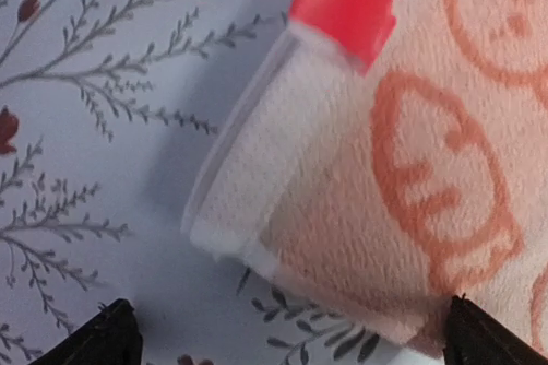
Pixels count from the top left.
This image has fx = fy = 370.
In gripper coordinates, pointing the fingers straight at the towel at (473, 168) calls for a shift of 5 cm right and 4 cm up.
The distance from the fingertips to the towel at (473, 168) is 6 cm.
